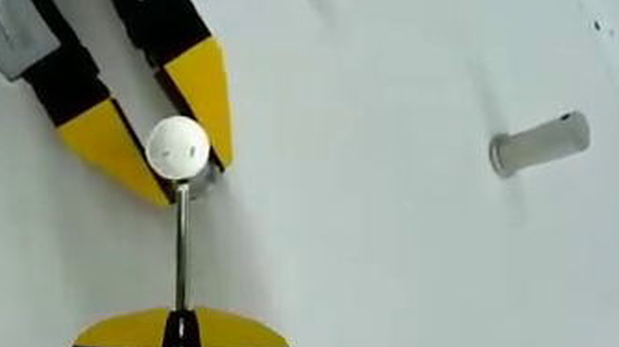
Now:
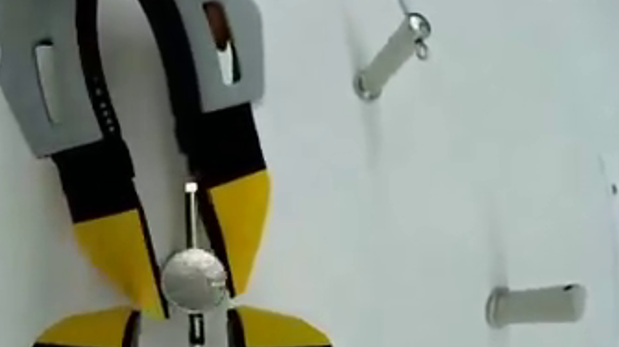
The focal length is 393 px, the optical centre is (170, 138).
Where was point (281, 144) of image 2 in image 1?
[234, 36]
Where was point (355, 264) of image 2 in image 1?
[339, 131]
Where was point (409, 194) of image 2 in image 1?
[375, 54]
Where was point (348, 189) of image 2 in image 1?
[311, 61]
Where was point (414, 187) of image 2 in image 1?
[379, 46]
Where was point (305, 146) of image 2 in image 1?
[258, 32]
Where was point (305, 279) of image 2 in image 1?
[292, 156]
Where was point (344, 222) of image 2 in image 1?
[316, 93]
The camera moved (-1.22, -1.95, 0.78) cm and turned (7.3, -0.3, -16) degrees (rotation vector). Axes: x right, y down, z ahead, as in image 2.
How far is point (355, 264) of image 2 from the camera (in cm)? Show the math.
Same point in image 1: (339, 131)
Lens distortion: too large to triangulate
Depth by eye ~ 16.9 cm
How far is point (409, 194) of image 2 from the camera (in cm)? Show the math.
Same point in image 1: (375, 54)
Lens distortion: too large to triangulate
Depth by eye ~ 18.1 cm
